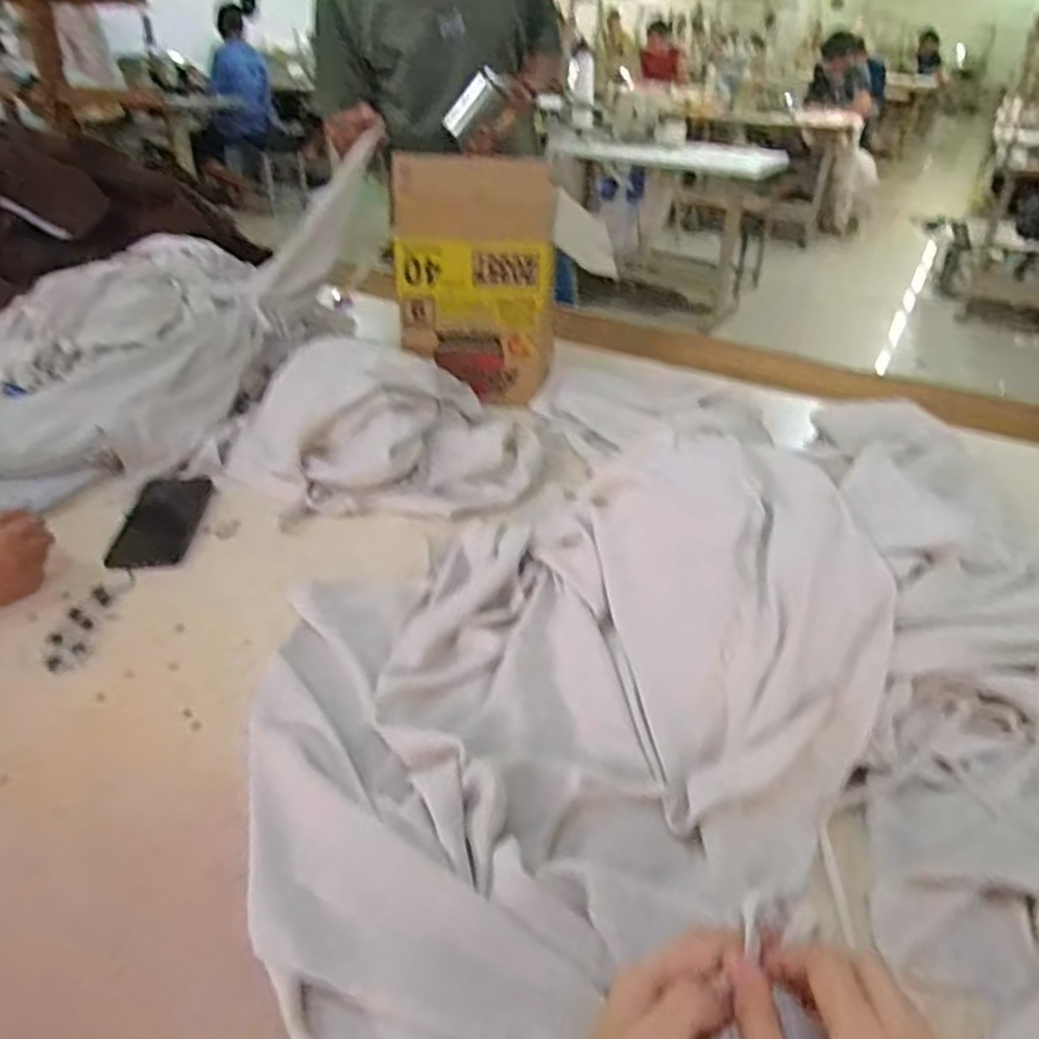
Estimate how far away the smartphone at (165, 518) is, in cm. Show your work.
Edges: (179, 475), (130, 572)
True span parallel to the image plane: about 12.1 cm
Apparent span = sqrt((179 - 130)^2 + (572 - 475)^2) = 109 px
Focal length: about 750 px
Distance = focal length * true span / apparent span = 750 * 12.1 / 109 = 83.3 cm
